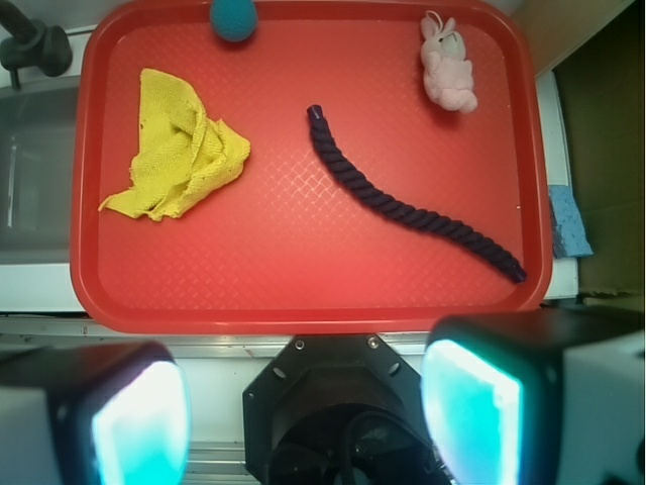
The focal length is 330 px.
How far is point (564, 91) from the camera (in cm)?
29.7
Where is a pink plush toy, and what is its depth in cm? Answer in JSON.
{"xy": [450, 65], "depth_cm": 26.5}
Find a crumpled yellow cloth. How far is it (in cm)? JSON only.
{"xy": [181, 152], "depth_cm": 27.7}
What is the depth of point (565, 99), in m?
0.297
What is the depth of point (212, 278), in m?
0.286
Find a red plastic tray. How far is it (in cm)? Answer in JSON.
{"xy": [303, 293], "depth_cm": 28.6}
